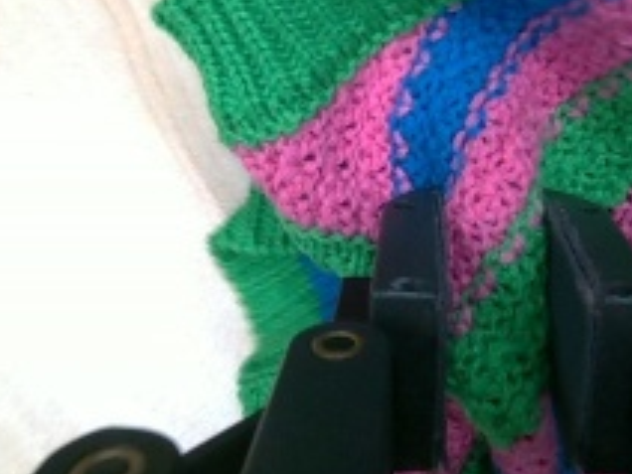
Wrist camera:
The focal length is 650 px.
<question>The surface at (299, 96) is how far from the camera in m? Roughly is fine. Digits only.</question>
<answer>0.10</answer>
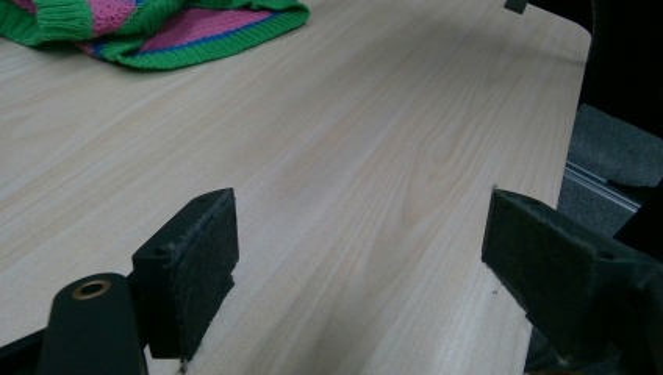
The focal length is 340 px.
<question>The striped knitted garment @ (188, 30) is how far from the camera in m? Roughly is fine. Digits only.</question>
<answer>0.23</answer>
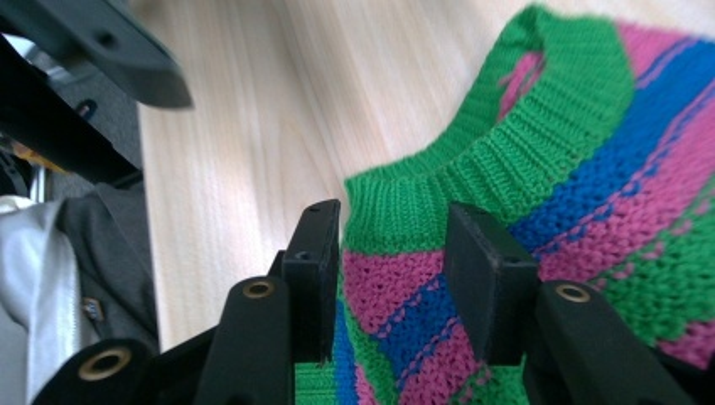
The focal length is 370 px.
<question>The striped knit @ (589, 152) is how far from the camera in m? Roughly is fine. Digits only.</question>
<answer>0.10</answer>
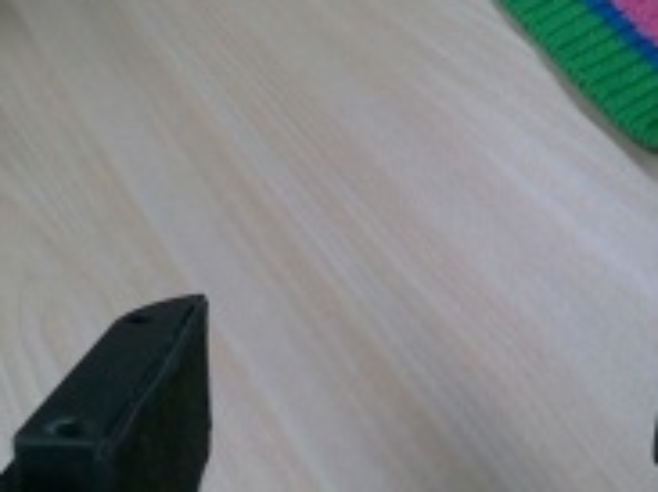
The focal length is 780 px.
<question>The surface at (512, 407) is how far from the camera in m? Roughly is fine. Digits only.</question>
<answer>0.16</answer>
